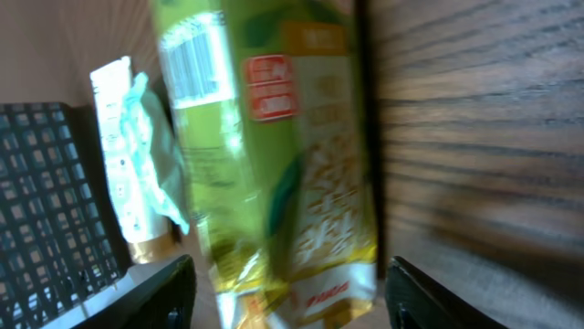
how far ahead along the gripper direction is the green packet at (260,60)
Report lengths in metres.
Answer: 0.006 m.
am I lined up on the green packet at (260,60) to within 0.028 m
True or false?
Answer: False.
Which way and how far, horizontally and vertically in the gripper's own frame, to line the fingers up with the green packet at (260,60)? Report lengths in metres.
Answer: Left by 0.007 m and up by 0.064 m.
